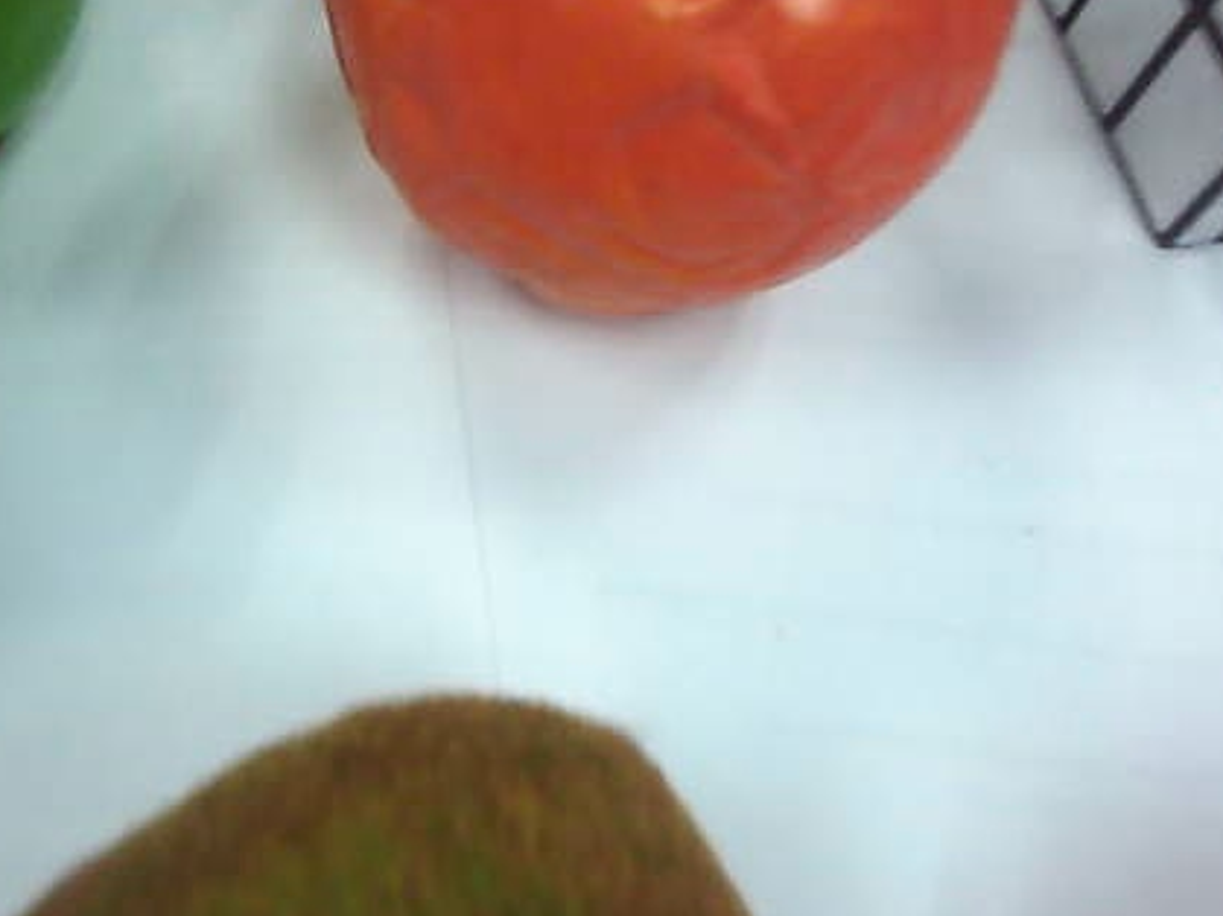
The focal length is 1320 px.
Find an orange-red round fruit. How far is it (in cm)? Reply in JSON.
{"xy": [655, 59], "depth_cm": 12.6}
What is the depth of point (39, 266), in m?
0.178
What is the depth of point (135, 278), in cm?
17.9
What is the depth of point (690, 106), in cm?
12.8
